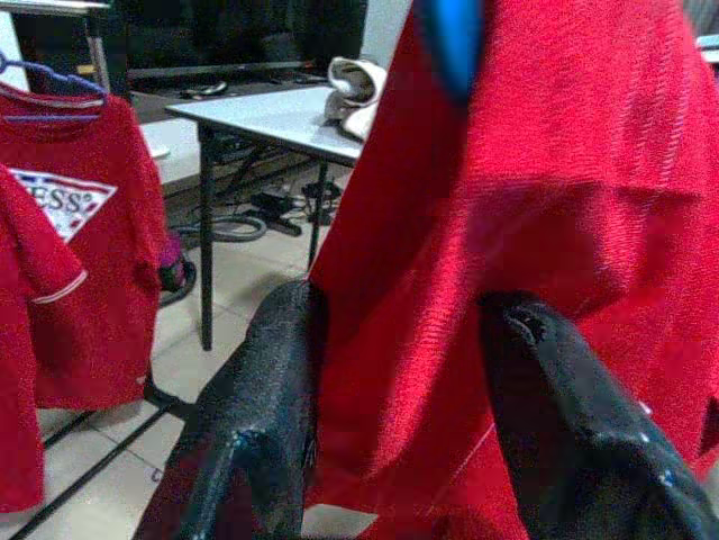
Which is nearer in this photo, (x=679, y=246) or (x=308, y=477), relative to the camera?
(x=308, y=477)

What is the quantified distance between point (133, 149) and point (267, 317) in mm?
776

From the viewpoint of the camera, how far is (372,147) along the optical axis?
84 millimetres

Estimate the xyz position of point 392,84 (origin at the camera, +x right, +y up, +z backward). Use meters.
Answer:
(0.005, 0.031, -0.077)

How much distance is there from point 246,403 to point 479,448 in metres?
0.069

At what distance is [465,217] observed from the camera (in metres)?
0.073

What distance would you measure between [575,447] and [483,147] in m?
0.044

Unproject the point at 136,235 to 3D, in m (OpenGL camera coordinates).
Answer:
(-0.397, 0.058, -0.792)

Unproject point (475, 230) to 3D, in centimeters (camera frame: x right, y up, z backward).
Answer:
(1.8, 0.6, -7.6)

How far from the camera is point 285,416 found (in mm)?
61

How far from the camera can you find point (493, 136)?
0.232 ft

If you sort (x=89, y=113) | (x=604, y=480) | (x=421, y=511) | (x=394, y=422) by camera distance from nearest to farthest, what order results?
(x=604, y=480)
(x=394, y=422)
(x=421, y=511)
(x=89, y=113)

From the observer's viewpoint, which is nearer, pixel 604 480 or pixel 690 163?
pixel 604 480

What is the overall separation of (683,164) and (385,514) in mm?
108

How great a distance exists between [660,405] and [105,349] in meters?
0.941

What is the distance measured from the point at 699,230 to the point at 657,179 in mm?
20

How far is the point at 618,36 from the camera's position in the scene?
0.081 metres

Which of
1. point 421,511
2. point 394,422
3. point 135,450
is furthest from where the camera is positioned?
point 135,450

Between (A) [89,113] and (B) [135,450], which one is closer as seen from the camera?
(A) [89,113]

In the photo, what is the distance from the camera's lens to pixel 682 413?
11.7cm

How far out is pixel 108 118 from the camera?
2.328 feet

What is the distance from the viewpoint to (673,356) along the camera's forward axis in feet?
0.378

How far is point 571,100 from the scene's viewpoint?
0.076 meters
